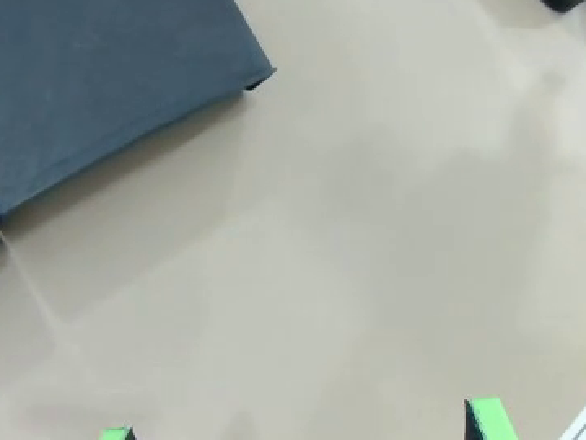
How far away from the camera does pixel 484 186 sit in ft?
1.655

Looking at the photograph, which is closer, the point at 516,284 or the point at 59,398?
the point at 59,398

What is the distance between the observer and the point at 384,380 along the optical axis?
42.3 centimetres

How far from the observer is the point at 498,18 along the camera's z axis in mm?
585

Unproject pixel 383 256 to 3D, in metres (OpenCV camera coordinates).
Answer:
(0.070, 0.028, 0.455)

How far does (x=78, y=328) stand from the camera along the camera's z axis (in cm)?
37.8

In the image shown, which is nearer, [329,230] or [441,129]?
[329,230]

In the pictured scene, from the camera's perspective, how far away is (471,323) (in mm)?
458

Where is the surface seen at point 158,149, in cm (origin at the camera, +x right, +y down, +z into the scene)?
(-10.1, -5.4, 43.5)

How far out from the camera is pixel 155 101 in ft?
1.232

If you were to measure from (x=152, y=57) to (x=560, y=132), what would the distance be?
1.332 ft

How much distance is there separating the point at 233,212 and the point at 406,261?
0.141 m

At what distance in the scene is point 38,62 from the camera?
347mm

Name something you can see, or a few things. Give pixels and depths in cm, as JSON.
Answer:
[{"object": "stand", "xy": [49, 41], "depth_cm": 35.2}]

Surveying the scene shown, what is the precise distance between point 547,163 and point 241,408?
0.368m

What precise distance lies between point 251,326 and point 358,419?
0.103m

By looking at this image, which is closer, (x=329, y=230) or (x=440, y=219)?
(x=329, y=230)

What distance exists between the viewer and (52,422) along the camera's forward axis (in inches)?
13.86
